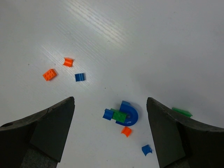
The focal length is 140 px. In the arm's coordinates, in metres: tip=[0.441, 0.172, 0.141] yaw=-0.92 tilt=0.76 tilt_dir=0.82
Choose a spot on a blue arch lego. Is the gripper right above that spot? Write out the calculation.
Blue arch lego: pixel (131, 114)
Where the gripper would land: (122, 84)
Error right in the image ≈ 0.017 m
Error up in the image ≈ -0.057 m
Image right, in the arm's axes = (cos(yaw), sin(yaw)) = (cos(-0.92), sin(-0.92)) = (0.606, -0.796)
Image up, in the arm's axes = (-sin(yaw), cos(yaw)) = (0.796, 0.606)
Move = error right · image right + error up · image up = 0.017 · (0.606, -0.796) + (-0.057) · (0.796, 0.606) = (-0.035, -0.048) m
Goal = tip + move = (0.441, 0.172) + (-0.035, -0.048) = (0.406, 0.124) m
Distance to move = √((-0.035)² + (-0.048)²) = 0.059 m
Lined up (within 0.02 m)? 0.059 ≥ 0.02, so no
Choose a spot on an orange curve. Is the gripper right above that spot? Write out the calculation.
Orange curve: pixel (68, 62)
Where the gripper would land: (122, 84)
Error right in the image ≈ -0.111 m
Error up in the image ≈ 0.043 m
Image right, in the arm's axes = (cos(yaw), sin(yaw)) = (cos(-0.92), sin(-0.92)) = (0.606, -0.796)
Image up, in the arm's axes = (-sin(yaw), cos(yaw)) = (0.796, 0.606)
Move = error right · image right + error up · image up = -0.111 · (0.606, -0.796) + 0.043 · (0.796, 0.606) = (-0.033, 0.114) m
Goal = tip + move = (0.441, 0.172) + (-0.033, 0.114) = (0.408, 0.286) m
Distance to move = √((-0.033)² + 0.114²) = 0.119 m
Lined up (within 0.02 m)? 0.119 ≥ 0.02, so no
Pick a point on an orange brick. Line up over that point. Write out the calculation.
Orange brick: pixel (50, 74)
Where the gripper would land: (122, 84)
Error right in the image ≈ -0.152 m
Error up in the image ≈ 0.018 m
Image right, in the arm's axes = (cos(yaw), sin(yaw)) = (cos(-0.92), sin(-0.92)) = (0.606, -0.796)
Image up, in the arm's axes = (-sin(yaw), cos(yaw)) = (0.796, 0.606)
Move = error right · image right + error up · image up = -0.152 · (0.606, -0.796) + 0.018 · (0.796, 0.606) = (-0.078, 0.132) m
Goal = tip + move = (0.441, 0.172) + (-0.078, 0.132) = (0.363, 0.304) m
Distance to move = √((-0.078)² + 0.132²) = 0.153 m
Lined up to begin with (within 0.02 m)? 0.153 ≥ 0.02, so no
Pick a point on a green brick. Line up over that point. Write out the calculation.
Green brick: pixel (120, 116)
Where the gripper would land: (122, 84)
Error right in the image ≈ -0.002 m
Error up in the image ≈ -0.055 m
Image right, in the arm's axes = (cos(yaw), sin(yaw)) = (cos(-0.92), sin(-0.92)) = (0.606, -0.796)
Image up, in the arm's axes = (-sin(yaw), cos(yaw)) = (0.796, 0.606)
Move = error right · image right + error up · image up = -0.002 · (0.606, -0.796) + (-0.055) · (0.796, 0.606) = (-0.045, -0.032) m
Goal = tip + move = (0.441, 0.172) + (-0.045, -0.032) = (0.396, 0.140) m
Distance to move = √((-0.045)² + (-0.032)²) = 0.055 m
Lined up to begin with (within 0.02 m)? 0.055 ≥ 0.02, so no
